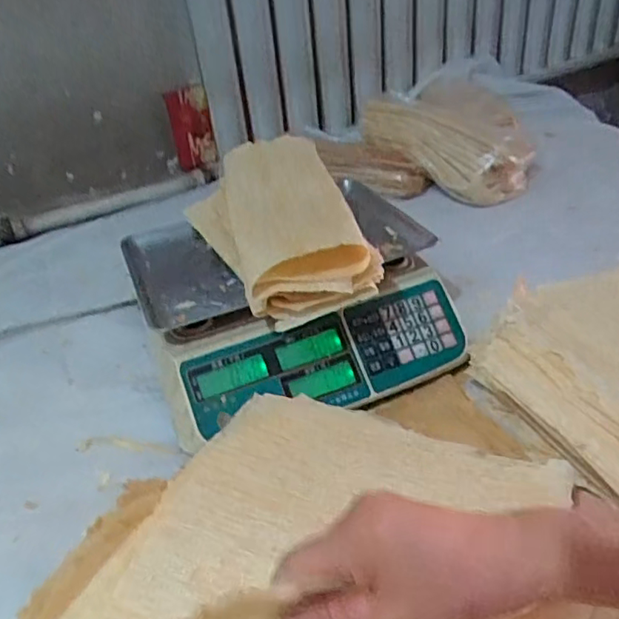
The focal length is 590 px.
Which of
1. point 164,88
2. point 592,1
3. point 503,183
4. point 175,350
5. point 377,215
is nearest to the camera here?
point 175,350

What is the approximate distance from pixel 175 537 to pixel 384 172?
0.752 m

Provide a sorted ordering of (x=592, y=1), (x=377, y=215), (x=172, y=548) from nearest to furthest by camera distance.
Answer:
(x=172, y=548) < (x=377, y=215) < (x=592, y=1)

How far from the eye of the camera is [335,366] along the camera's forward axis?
613 millimetres

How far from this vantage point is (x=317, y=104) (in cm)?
121.6

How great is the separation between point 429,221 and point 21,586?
730 mm

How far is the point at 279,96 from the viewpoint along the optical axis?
3.878ft

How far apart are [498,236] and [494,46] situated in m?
0.791

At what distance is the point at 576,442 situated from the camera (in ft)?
1.587

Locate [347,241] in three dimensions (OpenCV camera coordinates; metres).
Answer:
(0.035, -0.063, 0.540)

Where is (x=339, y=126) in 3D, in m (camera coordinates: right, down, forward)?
(0.066, -0.400, 1.291)

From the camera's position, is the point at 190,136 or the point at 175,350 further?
the point at 190,136

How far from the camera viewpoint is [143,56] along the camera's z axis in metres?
1.074

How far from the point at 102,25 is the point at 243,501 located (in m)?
0.910

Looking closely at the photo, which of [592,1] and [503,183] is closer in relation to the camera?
[503,183]

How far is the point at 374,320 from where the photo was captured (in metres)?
0.638

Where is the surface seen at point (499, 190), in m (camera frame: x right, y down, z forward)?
(0.309, -0.194, 0.962)

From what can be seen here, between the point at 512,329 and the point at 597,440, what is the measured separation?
0.428ft

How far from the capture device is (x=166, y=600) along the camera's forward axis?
41.0 cm

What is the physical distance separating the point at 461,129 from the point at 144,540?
833mm

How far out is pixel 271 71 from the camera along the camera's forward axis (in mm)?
1142

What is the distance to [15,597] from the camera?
19.41 inches

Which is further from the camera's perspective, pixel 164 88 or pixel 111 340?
pixel 164 88
